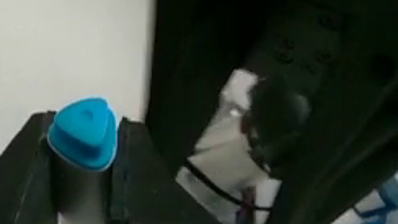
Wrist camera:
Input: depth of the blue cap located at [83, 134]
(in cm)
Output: Around 12.1 centimeters.
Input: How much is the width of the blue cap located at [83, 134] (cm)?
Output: Around 1.3 centimeters across.
